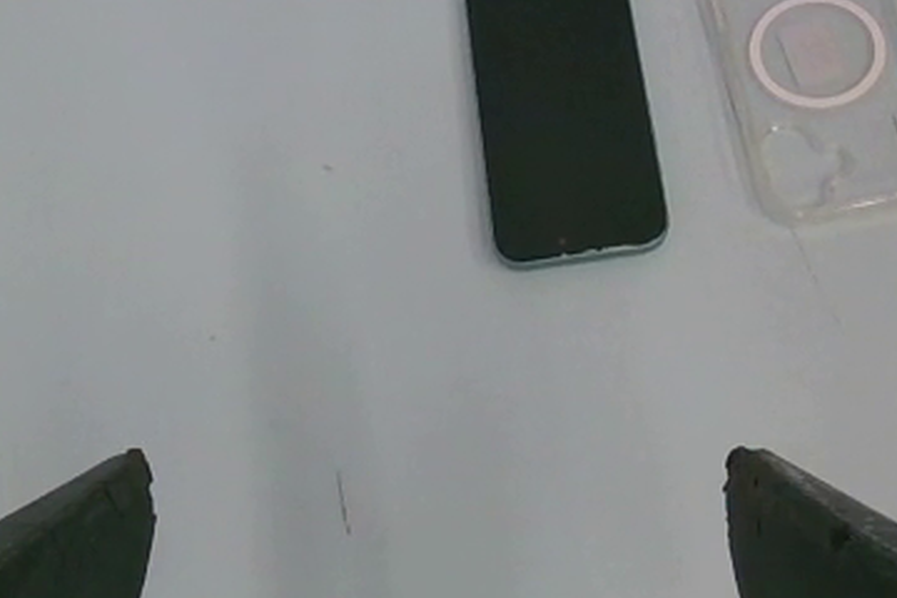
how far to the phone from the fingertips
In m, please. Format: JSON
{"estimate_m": 0.299}
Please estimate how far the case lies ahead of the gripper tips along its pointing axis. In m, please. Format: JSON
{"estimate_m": 0.244}
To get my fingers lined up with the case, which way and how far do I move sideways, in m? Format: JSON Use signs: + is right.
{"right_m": 0.160}
